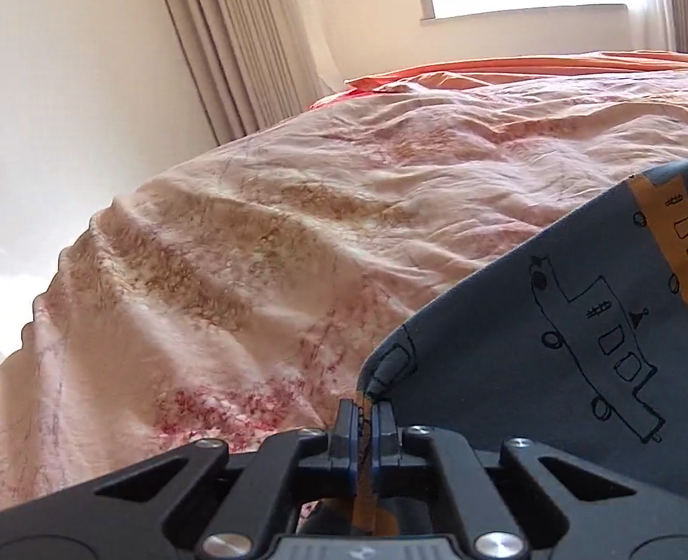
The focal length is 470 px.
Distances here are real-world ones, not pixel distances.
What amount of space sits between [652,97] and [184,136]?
2.192 metres

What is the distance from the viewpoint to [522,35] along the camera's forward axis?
224.6 cm

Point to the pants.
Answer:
(640,316)

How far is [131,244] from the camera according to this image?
398mm

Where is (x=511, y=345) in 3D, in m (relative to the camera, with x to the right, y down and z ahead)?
(0.060, 0.023, 0.159)

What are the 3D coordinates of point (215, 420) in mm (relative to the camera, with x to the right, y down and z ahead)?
(-74, 80, 250)

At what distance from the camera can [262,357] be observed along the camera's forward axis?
292mm

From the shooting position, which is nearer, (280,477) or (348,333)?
(280,477)

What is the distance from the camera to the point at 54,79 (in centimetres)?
130.7

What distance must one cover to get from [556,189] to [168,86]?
7.399 ft

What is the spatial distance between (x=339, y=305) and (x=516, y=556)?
9.98 inches

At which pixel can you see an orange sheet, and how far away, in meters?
(547, 66), 1.097 meters

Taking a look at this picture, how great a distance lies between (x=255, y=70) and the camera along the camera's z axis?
2345mm

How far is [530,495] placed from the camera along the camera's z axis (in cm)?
7.2

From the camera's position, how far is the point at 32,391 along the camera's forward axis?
27.6 centimetres

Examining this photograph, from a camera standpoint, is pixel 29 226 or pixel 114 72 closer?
pixel 29 226

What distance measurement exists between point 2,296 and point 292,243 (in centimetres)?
113.1

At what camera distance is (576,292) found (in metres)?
0.166

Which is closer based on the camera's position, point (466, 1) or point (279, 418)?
point (279, 418)
